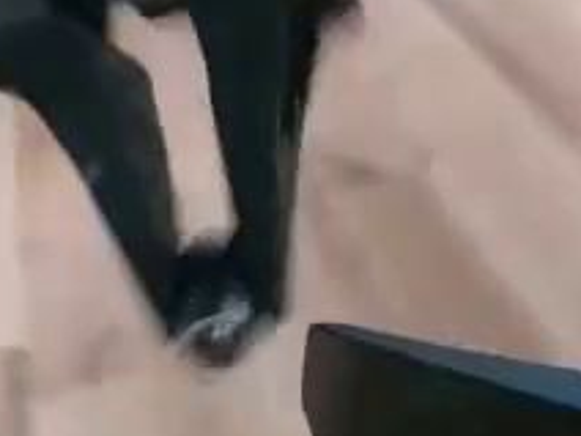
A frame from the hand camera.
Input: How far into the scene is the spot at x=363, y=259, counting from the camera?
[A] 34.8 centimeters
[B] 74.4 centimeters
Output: A
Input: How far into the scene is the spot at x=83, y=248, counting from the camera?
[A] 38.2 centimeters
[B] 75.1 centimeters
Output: A
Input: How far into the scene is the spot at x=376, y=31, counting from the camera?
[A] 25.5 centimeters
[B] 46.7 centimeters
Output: B
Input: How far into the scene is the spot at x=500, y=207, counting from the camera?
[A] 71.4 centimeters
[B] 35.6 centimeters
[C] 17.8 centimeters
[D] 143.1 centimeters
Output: B
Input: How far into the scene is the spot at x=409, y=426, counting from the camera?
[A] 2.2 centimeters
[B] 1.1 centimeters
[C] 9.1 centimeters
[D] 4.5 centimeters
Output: C
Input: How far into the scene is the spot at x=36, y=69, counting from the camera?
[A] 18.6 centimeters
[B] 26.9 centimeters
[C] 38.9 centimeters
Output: A
